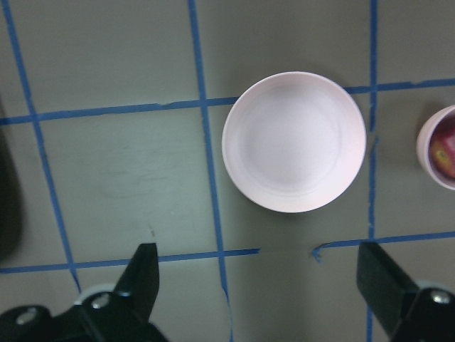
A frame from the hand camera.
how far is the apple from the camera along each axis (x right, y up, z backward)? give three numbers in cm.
28.9, 4.2, -45.6
